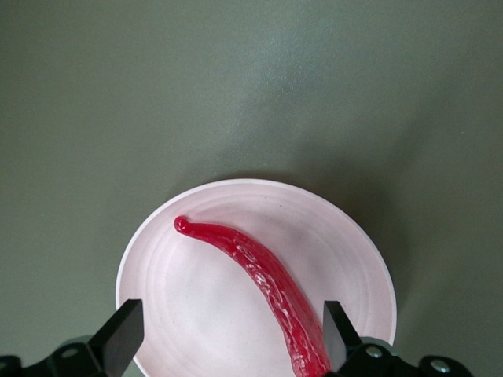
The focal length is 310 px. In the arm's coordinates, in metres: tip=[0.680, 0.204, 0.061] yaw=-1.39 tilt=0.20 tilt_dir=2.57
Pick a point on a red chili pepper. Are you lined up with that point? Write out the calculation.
Red chili pepper: at (259, 275)
Going straight down, the gripper lands at: (248, 265)
Error right in the image ≈ 0.008 m
Error up in the image ≈ -0.006 m
Image right, in the arm's axes = (cos(yaw), sin(yaw)) = (cos(-1.39), sin(-1.39)) = (0.180, -0.984)
Image up, in the arm's axes = (-sin(yaw), cos(yaw)) = (0.984, 0.180)
Move = error right × image right + error up × image up = 0.008 × (0.180, -0.984) + (-0.006) × (0.984, 0.180) = (-0.004, -0.009) m
New position = tip + move = (0.680, 0.204) + (-0.004, -0.009) = (0.676, 0.195) m
Length of the move = √((-0.004)² + (-0.009)²) = 0.010 m
Lined up (within 0.02 m)? 0.010 < 0.02, so yes
